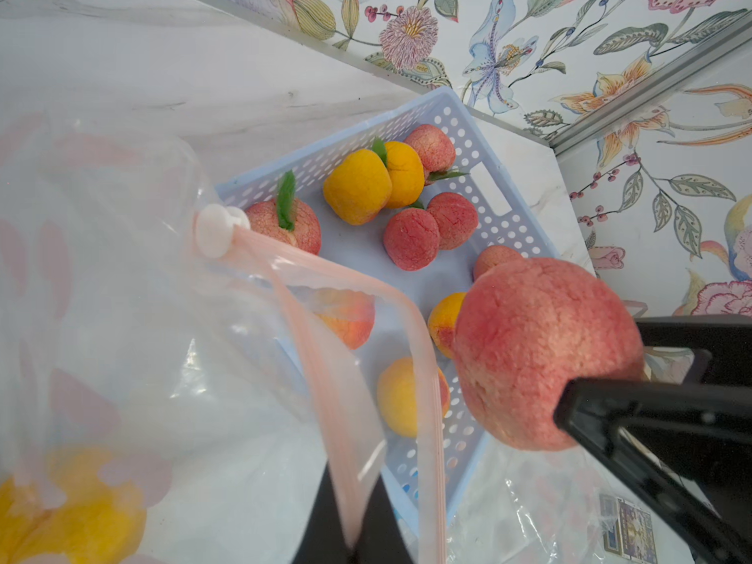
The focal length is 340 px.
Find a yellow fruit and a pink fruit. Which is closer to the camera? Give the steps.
Yellow fruit: pixel (357, 187), depth ≈ 29.9 cm
Pink fruit: pixel (547, 329), depth ≈ 10.3 cm
Compare the depths: 10.3 < 29.9
Answer: pink fruit
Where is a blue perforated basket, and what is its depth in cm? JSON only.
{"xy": [507, 220], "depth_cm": 41.2}
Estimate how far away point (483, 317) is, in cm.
11.8
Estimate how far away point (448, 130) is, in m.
0.40
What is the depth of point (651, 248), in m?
0.62
